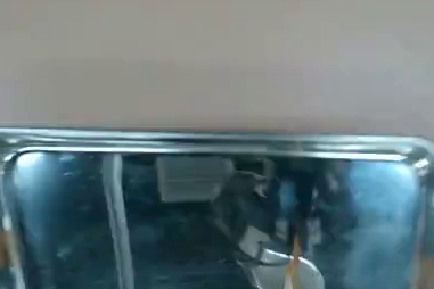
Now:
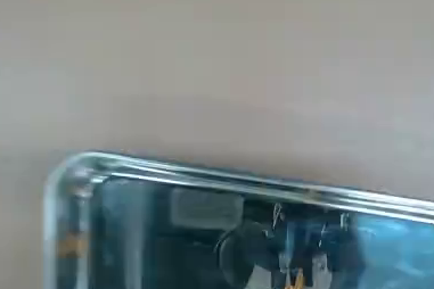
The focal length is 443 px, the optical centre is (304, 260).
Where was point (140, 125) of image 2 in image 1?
[39, 96]
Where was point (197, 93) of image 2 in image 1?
[89, 57]
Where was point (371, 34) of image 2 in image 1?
out of view
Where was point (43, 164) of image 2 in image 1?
out of view
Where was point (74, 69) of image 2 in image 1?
out of view
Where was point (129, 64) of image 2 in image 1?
[14, 34]
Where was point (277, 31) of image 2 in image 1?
out of view
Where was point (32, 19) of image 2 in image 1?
out of view
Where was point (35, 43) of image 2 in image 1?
out of view
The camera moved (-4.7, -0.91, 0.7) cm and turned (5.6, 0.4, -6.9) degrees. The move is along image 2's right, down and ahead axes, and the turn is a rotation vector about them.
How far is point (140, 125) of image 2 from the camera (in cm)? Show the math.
Same point in image 1: (39, 96)
Lens distortion: small
Corrected for the turn = (39, 96) rotated by (-5.6, -0.4, 6.9) degrees = (62, 114)
Disparity in x = 62 - 140 = -78 px
Pixels from centre = 62 - 304 = -242 px
Depth = (focal length * move right - pixels from centre * move ahead) / disparity = (443 * (-4.7) - (-242) * 0.7) / (-78) = (-2082.1 - (-169.4)) / (-78) = -1912.7 / (-78) = 24.5 cm
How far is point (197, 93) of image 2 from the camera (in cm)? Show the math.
Same point in image 1: (89, 57)
Lens distortion: small
Corrected for the turn = (89, 57) rotated by (-5.6, -0.4, 6.9) degrees = (117, 83)
Disparity in x = 117 - 197 = -80 px
Pixels from centre = 117 - 304 = -187 px
Depth = (focal length * move right - pixels from centre * move ahead) / disparity = (443 * (-4.7) - (-187) * 0.7) / (-80) = (-2082.1 - (-130.9)) / (-80) = -1951.2 / (-80) = 24.4 cm
